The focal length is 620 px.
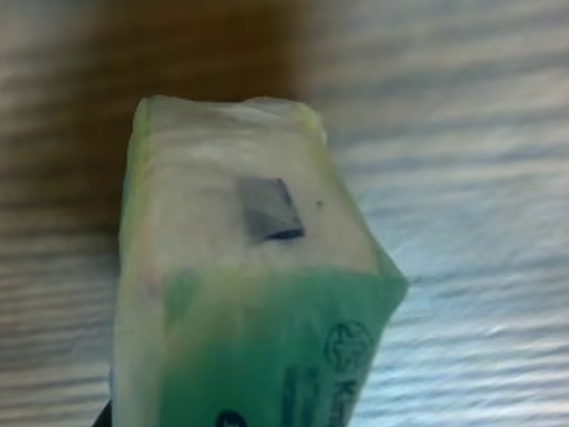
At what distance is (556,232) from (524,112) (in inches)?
0.89

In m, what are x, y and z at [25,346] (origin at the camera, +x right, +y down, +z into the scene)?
(-0.050, 0.026, 0.114)

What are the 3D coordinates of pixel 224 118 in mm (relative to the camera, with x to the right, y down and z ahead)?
(-9, -14, 91)

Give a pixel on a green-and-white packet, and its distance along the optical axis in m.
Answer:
(241, 308), 0.058 m

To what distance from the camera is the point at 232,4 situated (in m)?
0.092

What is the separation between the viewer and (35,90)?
9.5cm

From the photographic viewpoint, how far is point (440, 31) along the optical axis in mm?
96

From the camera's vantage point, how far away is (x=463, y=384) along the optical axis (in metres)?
0.124

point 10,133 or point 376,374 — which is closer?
point 10,133

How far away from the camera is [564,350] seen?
0.122 m

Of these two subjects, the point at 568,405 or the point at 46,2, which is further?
the point at 568,405

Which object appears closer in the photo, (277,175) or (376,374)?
(277,175)

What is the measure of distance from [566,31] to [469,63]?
1.4cm

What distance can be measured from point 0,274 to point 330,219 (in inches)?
2.78

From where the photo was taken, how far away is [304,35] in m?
0.095

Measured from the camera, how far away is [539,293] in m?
0.116

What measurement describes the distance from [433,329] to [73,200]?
2.73 inches

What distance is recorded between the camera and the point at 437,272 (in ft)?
0.372
